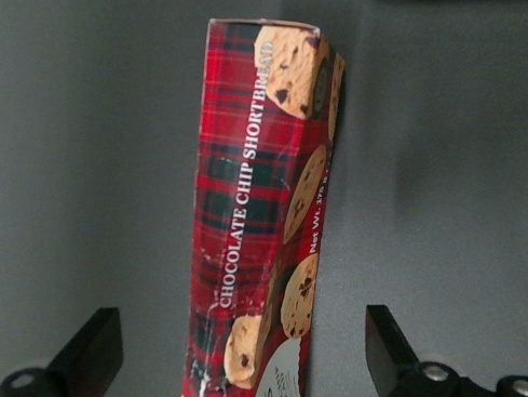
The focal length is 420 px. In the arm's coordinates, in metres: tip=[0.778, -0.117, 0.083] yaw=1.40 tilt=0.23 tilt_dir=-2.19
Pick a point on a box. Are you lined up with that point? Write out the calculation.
Box: at (273, 73)
Spot straight below the gripper: (239, 307)
Gap right in the image ≈ 0.018 m
Gap up in the image ≈ 0.086 m
Image right, in the arm's axes = (cos(yaw), sin(yaw)) = (cos(1.40), sin(1.40)) = (0.170, 0.985)
Image up, in the arm's axes = (-sin(yaw), cos(yaw)) = (-0.985, 0.170)
Move = gap right · image right + gap up · image up = 0.018 · (0.170, 0.985) + 0.086 · (-0.985, 0.170) = (-0.082, 0.032) m
Goal = tip + move = (0.778, -0.117) + (-0.082, 0.032) = (0.696, -0.085) m
Length of the move = √((-0.082)² + 0.032²) = 0.088 m
Lined up (within 0.02 m)? 0.088 ≥ 0.02, so no
